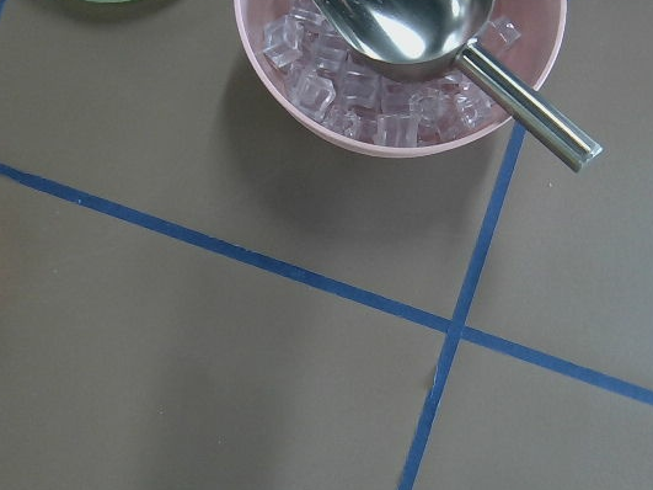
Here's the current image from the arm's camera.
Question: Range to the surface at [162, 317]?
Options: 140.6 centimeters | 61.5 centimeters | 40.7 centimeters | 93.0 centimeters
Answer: 40.7 centimeters

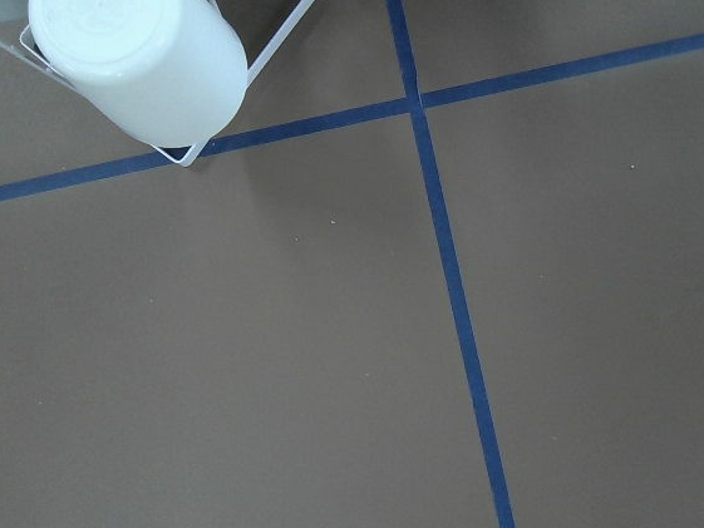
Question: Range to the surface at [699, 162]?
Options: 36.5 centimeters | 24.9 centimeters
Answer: 36.5 centimeters

